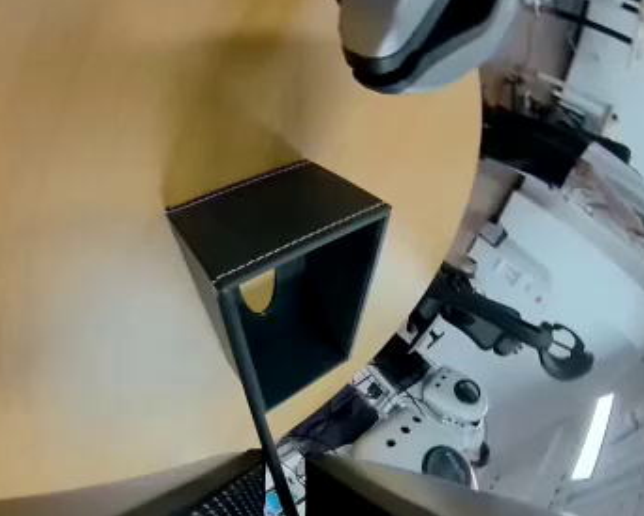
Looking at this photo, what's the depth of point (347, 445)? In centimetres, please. That's 86 centimetres.
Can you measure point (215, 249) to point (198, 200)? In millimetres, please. Just about 63 millimetres.
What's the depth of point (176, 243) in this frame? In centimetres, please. Around 21 centimetres.
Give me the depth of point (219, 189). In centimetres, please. Approximately 21 centimetres.
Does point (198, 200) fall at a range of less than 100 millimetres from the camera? Nope.
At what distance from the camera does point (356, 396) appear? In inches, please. Depth: 40 inches.
